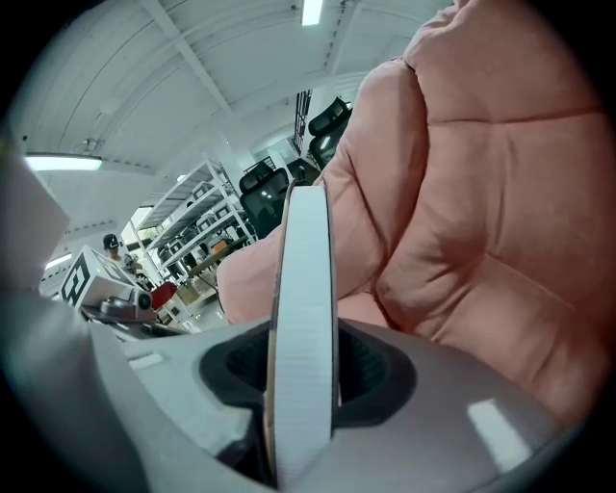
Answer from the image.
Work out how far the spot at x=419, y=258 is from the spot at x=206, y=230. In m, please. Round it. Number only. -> 2.4
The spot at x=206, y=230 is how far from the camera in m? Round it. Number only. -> 1.9
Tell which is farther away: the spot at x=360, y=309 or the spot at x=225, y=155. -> spot at x=225, y=155
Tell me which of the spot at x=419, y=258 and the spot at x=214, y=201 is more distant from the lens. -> spot at x=214, y=201
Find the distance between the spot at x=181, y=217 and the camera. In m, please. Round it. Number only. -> 1.8
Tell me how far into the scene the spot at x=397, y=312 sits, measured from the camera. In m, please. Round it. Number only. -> 0.2
